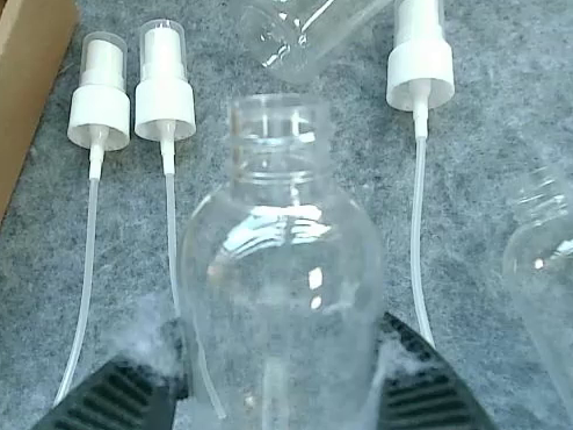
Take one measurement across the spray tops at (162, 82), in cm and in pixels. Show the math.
True span ≈ 4.6 cm
Endpoints: (160, 19), (165, 141)
Apparent span = √((165 - 160)² + (141 - 19)²) = 122 px
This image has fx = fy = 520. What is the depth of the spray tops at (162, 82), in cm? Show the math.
Depth = focal length · true span / apparent span = 520 · 4.6 / 122 = 19.6 cm
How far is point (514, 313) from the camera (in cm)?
18.4
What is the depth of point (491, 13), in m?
0.204
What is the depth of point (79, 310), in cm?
19.8
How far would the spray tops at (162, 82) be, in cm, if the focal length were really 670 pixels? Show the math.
Depth = focal length · true span / apparent span = 670 · 4.6 / 122 = 25.3 cm
